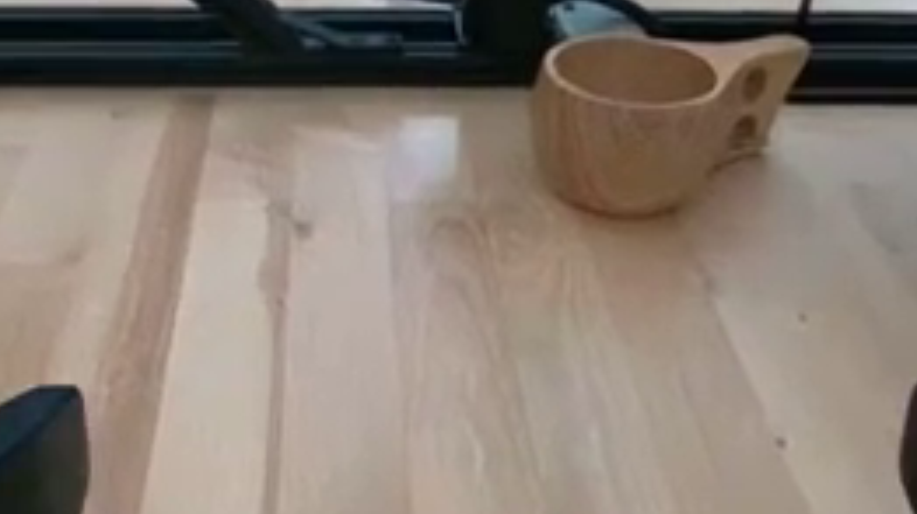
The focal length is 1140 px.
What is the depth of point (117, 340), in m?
0.469
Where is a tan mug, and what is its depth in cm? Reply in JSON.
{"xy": [652, 110], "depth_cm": 51.8}
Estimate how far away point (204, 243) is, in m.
0.530
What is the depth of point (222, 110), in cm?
64.1
